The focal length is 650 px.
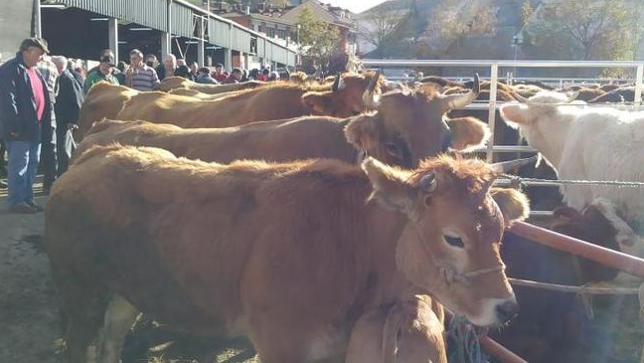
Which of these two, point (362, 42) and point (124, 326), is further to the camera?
point (362, 42)

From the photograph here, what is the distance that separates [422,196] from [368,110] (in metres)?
3.19

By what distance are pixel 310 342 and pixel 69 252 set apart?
1578 mm

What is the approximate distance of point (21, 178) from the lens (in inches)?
330

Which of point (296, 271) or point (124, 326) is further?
point (124, 326)

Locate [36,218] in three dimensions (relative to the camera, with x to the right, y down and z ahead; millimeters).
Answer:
(-3634, 469, 8256)

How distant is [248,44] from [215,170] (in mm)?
34521

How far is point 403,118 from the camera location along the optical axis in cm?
511

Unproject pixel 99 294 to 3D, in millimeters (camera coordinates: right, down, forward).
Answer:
(-1283, 655, 3735)

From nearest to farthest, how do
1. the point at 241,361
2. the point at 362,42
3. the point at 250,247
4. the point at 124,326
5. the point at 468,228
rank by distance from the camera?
the point at 468,228, the point at 250,247, the point at 124,326, the point at 241,361, the point at 362,42

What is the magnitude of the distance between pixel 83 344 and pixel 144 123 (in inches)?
100.0

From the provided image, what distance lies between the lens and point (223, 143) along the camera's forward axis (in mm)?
5350

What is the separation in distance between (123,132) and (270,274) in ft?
9.78

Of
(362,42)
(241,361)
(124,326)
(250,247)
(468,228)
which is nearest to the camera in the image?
(468,228)

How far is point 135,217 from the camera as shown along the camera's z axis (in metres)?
3.58

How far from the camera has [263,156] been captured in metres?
5.23

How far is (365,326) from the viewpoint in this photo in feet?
10.1

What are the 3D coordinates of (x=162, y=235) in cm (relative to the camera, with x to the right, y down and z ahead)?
(-86, 29, 350)

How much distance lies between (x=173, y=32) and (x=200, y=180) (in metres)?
22.9

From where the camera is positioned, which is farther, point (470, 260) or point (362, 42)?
point (362, 42)

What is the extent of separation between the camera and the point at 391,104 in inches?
204

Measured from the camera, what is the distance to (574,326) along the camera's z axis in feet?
16.2

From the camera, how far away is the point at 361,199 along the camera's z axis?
10.7 feet
